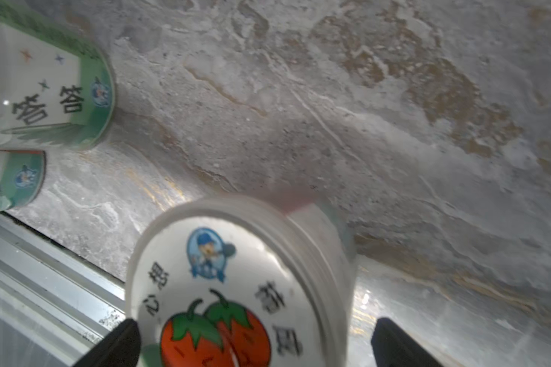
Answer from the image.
fingertip-to-green-lidded container at (x=13, y=81) distance: 16.5cm.
